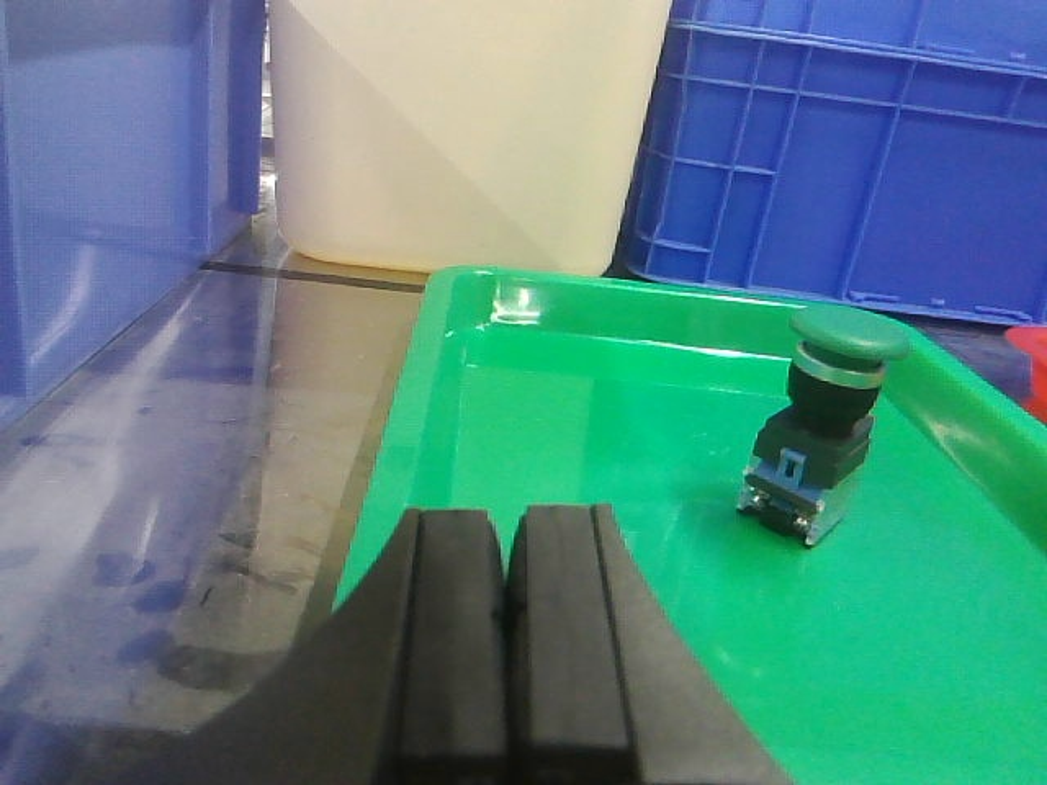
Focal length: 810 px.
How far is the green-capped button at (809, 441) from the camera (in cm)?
27.7
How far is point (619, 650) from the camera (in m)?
0.08
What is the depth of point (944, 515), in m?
0.31
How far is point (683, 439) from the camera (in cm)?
34.4
